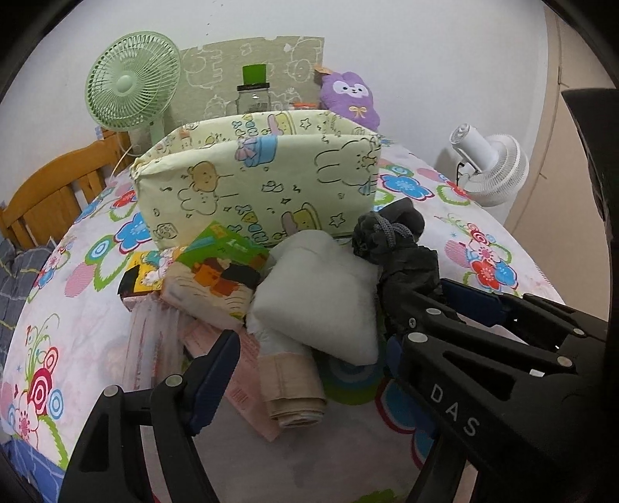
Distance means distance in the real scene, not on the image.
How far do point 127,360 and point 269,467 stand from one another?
0.103m

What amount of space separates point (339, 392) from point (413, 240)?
0.374 feet

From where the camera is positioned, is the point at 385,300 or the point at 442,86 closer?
the point at 385,300

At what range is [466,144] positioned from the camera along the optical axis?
520mm

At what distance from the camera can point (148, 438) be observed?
8.3 cm

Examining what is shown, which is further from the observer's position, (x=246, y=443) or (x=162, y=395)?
(x=246, y=443)

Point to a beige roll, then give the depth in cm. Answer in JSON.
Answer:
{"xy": [294, 391], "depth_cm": 9.9}

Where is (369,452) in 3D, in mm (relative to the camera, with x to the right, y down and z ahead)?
(31, 98, 98)

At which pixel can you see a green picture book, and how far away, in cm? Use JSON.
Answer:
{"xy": [217, 270], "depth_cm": 14.2}

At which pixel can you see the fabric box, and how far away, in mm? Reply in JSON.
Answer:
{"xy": [255, 181], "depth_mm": 159}

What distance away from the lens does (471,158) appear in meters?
0.555

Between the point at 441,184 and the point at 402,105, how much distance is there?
1.419ft

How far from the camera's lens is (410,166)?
0.385m

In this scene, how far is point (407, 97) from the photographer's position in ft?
1.798

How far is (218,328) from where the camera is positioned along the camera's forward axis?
0.450ft

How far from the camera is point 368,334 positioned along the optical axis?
12.2 centimetres

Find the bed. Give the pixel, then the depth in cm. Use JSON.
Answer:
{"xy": [445, 231], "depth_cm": 23.9}

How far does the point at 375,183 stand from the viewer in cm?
18.5

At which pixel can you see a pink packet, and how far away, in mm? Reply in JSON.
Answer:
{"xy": [248, 379], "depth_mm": 118}

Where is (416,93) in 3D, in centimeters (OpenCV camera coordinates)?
(32.5, -55.2, 53.8)

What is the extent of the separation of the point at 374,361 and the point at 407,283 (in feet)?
0.162

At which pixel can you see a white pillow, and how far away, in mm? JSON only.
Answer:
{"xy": [321, 302], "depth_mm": 126}
